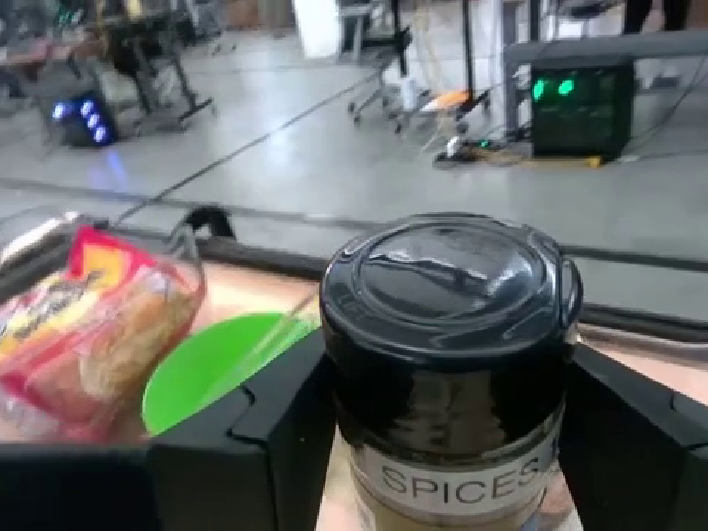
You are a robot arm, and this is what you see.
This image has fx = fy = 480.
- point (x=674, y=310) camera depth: 1.508 meters
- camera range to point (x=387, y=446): 0.080 meters
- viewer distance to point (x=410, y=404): 0.073 meters
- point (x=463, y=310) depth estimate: 0.076 meters
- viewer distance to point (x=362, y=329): 0.075 meters
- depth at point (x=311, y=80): 5.320 meters
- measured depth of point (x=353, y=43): 3.586 meters
